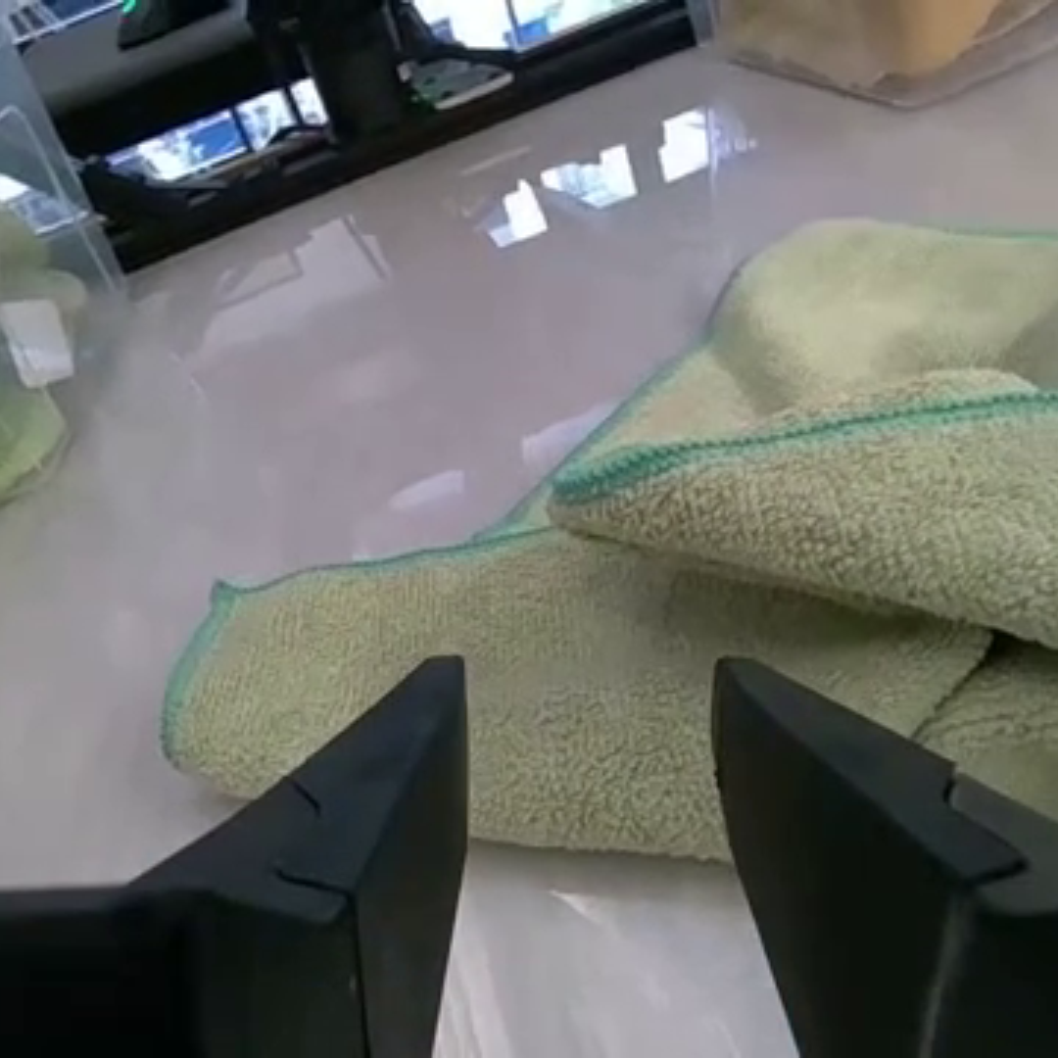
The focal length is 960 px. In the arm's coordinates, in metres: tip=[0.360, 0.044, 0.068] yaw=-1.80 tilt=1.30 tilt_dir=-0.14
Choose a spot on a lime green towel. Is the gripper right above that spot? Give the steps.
Lime green towel: at (1018, 480)
Where the gripper would land: (723, 1026)
Gap right in the picture ~ 0.065 m
Gap up in the picture ~ 0.050 m
Picture right, in the arm's axes = (cos(yaw), sin(yaw)) = (cos(-1.80), sin(-1.80)) = (-0.227, -0.974)
Picture up, in the arm's axes = (-sin(yaw), cos(yaw)) = (0.974, -0.227)
Move = gap right * picture right + gap up * picture up = 0.065 * (-0.227, -0.974) + 0.050 * (0.974, -0.227) = (0.034, -0.075) m
New position = tip + move = (0.360, 0.044) + (0.034, -0.075) = (0.394, -0.031) m
Distance to move = sqrt(0.034**2 + (-0.075)**2) = 0.082 m
Lined up (within 0.02 m)? 0.082 >= 0.02, so no
